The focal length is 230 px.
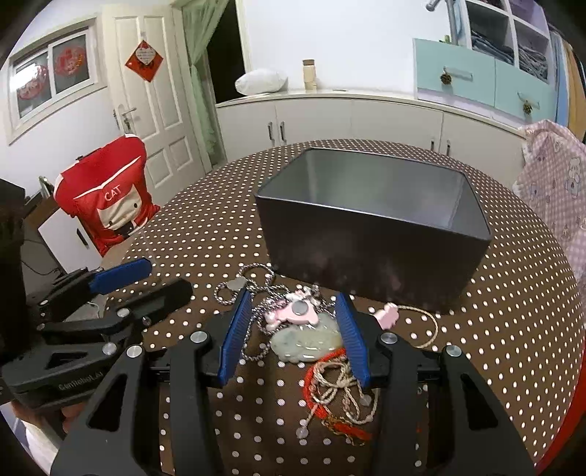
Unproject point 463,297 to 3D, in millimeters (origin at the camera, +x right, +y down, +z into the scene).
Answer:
(128, 44, 129)

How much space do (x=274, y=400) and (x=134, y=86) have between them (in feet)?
6.50

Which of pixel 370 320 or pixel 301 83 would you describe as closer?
pixel 370 320

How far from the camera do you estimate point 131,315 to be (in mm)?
85

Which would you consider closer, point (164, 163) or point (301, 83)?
point (301, 83)

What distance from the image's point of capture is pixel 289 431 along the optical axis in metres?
0.09

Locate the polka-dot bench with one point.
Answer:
(513, 322)

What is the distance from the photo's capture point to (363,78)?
102.4 centimetres

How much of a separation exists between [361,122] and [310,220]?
2.893ft

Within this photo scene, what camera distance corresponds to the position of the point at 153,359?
0.205ft

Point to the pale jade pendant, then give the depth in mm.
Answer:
[308, 342], 118 mm

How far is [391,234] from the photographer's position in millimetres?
107

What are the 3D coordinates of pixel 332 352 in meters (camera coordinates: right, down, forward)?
(0.022, 0.062, 0.112)

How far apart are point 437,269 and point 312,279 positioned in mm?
85

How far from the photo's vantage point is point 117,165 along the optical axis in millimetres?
679

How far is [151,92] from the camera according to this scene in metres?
1.28

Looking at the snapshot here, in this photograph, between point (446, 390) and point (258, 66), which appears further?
point (258, 66)

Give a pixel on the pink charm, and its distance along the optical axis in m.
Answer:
[289,315], 0.133 m

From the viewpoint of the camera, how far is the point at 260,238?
0.21 metres

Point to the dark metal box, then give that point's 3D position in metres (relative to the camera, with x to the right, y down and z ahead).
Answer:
(374,234), at (0.042, -0.002, 0.112)

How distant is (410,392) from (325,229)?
0.09 m
